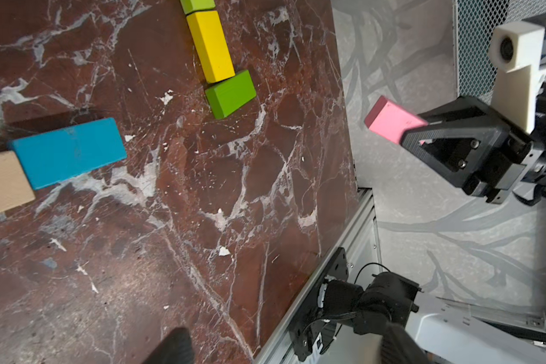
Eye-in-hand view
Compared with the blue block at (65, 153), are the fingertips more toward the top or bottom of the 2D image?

bottom

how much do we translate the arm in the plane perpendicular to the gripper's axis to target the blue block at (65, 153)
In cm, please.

left: 14.3 cm; up: 1.6 cm

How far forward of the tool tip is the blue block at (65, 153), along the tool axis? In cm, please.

11.2 cm

